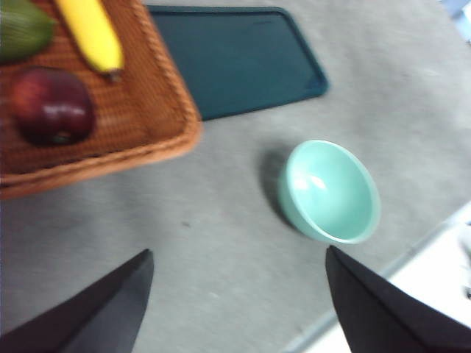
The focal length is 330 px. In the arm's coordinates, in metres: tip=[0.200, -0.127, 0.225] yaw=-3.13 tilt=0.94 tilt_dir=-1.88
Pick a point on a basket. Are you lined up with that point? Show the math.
Basket: pixel (148, 125)
Going straight down, the gripper lands at: (149, 320)
Error right in the image ≈ -0.030 m
Error up in the image ≈ 0.183 m
Image right, in the arm's axes = (cos(yaw), sin(yaw)) = (cos(-3.13), sin(-3.13)) = (-1.000, -0.012)
Image up, in the arm's axes = (-sin(yaw), cos(yaw)) = (0.012, -1.000)
Move = error right × image right + error up × image up = -0.030 × (-1.000, -0.012) + 0.183 × (0.012, -1.000) = (0.032, -0.183) m
Target = tip + move = (0.200, -0.127) + (0.032, -0.183) = (0.232, -0.310) m
Distance to move = √(0.032² + (-0.183)²) = 0.186 m
Lined up (within 0.02 m)? 0.186 ≥ 0.02, so no
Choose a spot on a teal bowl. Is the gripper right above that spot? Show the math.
Teal bowl: pixel (330, 191)
Going straight down, the gripper lands at: (149, 320)
Error right in the image ≈ 0.206 m
Error up in the image ≈ 0.159 m
Image right, in the arm's axes = (cos(yaw), sin(yaw)) = (cos(-3.13), sin(-3.13)) = (-1.000, -0.012)
Image up, in the arm's axes = (-sin(yaw), cos(yaw)) = (0.012, -1.000)
Move = error right × image right + error up × image up = 0.206 × (-1.000, -0.012) + 0.159 × (0.012, -1.000) = (-0.204, -0.161) m
Target = tip + move = (0.200, -0.127) + (-0.204, -0.161) = (-0.004, -0.288) m
Distance to move = √((-0.204)² + (-0.161)²) = 0.260 m
Lined up (within 0.02 m)? 0.260 ≥ 0.02, so no
